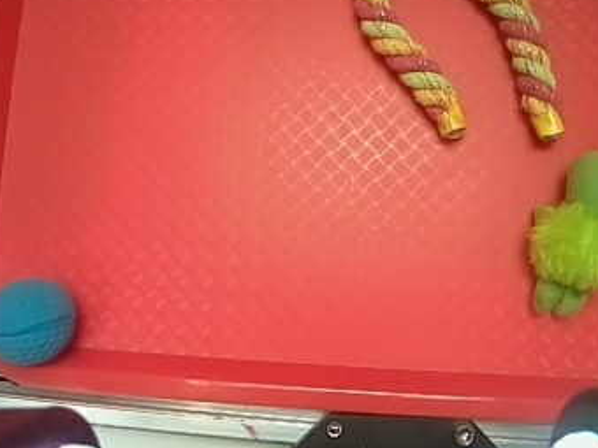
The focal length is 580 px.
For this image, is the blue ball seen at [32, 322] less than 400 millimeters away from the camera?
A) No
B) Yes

B

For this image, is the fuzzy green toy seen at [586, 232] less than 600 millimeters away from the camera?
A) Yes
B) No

A

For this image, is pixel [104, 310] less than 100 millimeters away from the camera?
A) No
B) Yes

A

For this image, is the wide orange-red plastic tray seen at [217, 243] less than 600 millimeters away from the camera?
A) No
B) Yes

B

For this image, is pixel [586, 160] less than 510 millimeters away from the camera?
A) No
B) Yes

B

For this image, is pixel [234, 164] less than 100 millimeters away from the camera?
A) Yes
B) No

B

